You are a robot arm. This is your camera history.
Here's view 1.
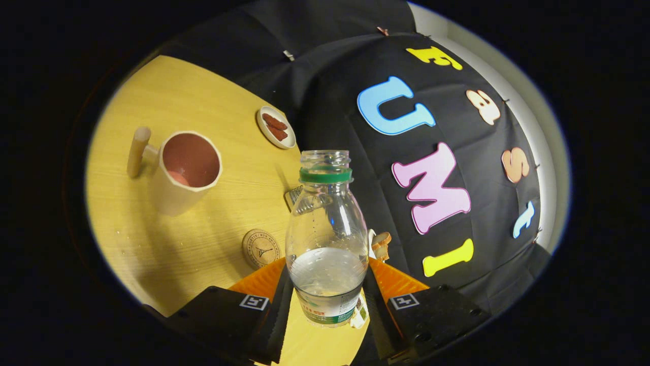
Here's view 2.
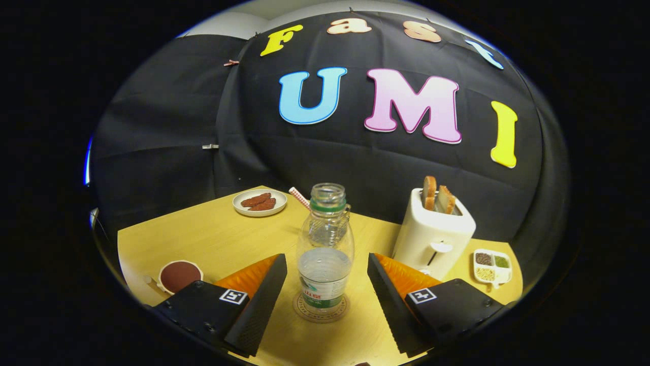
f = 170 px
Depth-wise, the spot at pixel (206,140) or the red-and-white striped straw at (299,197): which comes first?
the red-and-white striped straw at (299,197)
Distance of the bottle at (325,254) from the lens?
5.2 inches
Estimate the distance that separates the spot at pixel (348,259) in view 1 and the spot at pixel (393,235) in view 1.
24.8 inches
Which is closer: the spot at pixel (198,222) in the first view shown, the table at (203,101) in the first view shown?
the spot at pixel (198,222) in the first view shown
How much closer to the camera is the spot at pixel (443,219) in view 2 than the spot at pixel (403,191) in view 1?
16.2 inches
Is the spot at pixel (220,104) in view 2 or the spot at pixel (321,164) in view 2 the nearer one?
the spot at pixel (321,164) in view 2
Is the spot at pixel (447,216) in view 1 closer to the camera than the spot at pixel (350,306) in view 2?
no
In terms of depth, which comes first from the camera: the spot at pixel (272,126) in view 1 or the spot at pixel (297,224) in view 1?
the spot at pixel (297,224) in view 1
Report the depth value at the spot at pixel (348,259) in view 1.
3.6 inches
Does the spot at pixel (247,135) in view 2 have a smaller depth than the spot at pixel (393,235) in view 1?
no
